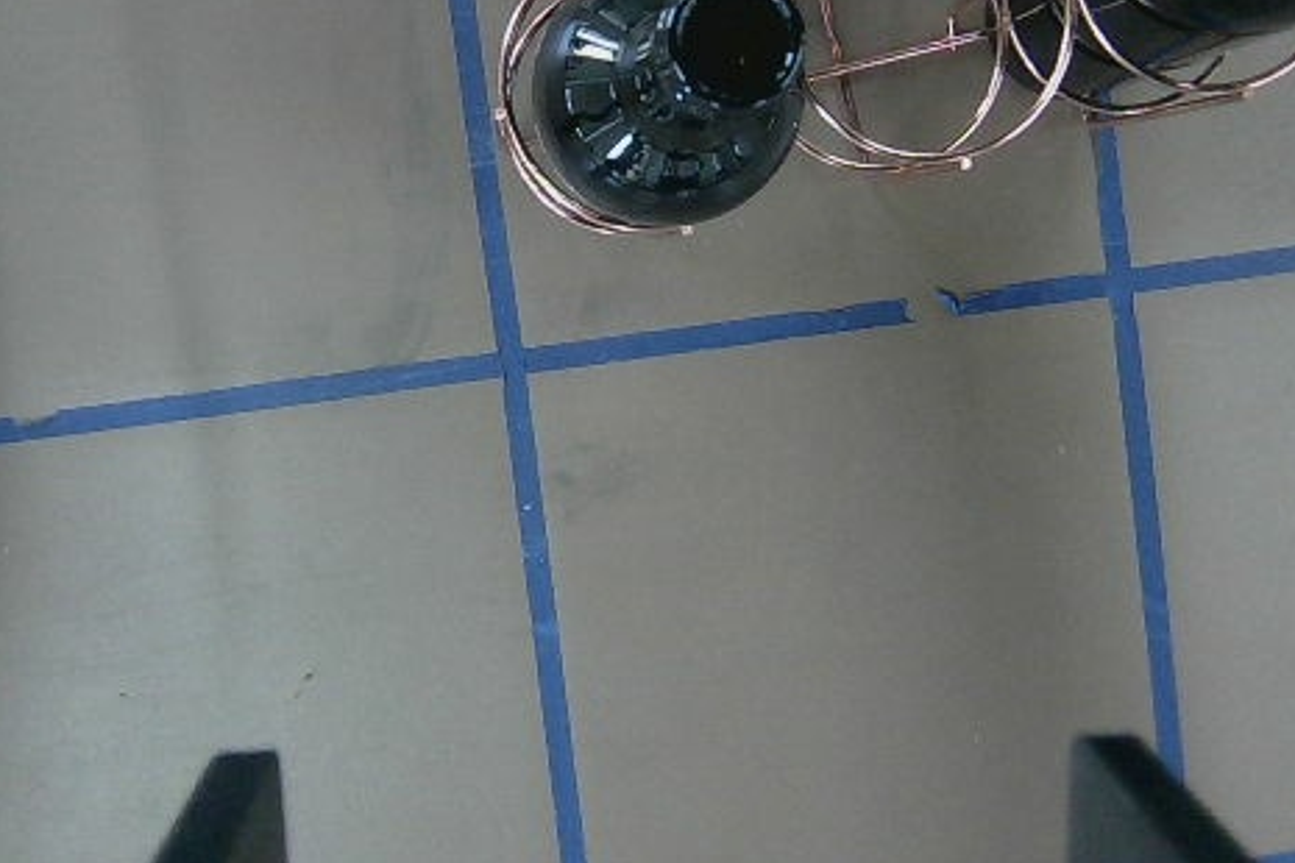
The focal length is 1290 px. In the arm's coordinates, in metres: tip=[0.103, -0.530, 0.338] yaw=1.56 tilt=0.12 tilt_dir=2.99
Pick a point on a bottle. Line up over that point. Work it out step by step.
Bottle: pixel (672, 59)
Where the gripper would land: (592, 473)
Gap right in the image ≈ 0.010 m
Gap up in the image ≈ 0.106 m
Image right, in the arm's axes = (cos(yaw), sin(yaw)) = (cos(1.56), sin(1.56)) = (0.011, 1.000)
Image up, in the arm's axes = (-sin(yaw), cos(yaw)) = (-1.000, 0.011)
Move = gap right · image right + gap up · image up = 0.010 · (0.011, 1.000) + 0.106 · (-1.000, 0.011) = (-0.106, 0.011) m
Goal = tip + move = (0.103, -0.530) + (-0.106, 0.011) = (-0.003, -0.519) m
Length of the move = √((-0.106)² + 0.011²) = 0.107 m
Lined up to begin with (within 0.02 m)? 0.107 ≥ 0.02, so no
